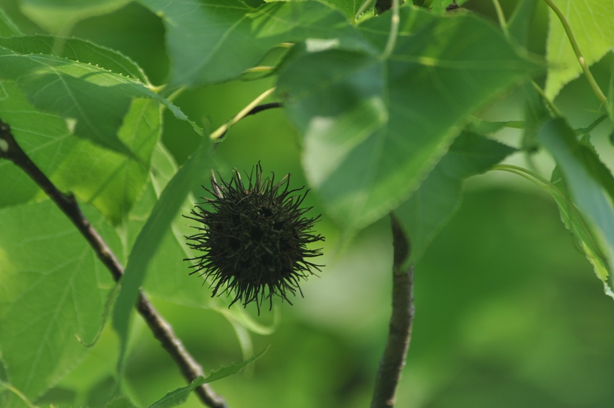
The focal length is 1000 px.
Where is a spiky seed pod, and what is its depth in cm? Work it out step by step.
Pixel: (254, 239)
Edge pixels: (232, 170), (290, 303)
Span in the image = sqrt((290 - 232)**2 + (303 - 170)**2) = 145 px
True span ~ 3.9 cm
Distance = focal length * true span / span in the image = 1000 * 3.9 / 145 = 26.9 cm
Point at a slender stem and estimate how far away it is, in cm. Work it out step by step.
Pixel: (240, 115)
Edge pixels: (211, 139), (274, 87)
Span in the image = sqrt((274 - 211)**2 + (139 - 87)**2) = 82 px
True span ~ 2.1 cm
Distance = focal length * true span / span in the image = 1000 * 2.1 / 82 = 25.6 cm
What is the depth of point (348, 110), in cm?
19.2
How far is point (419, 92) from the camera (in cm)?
19.6
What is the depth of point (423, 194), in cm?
20.7
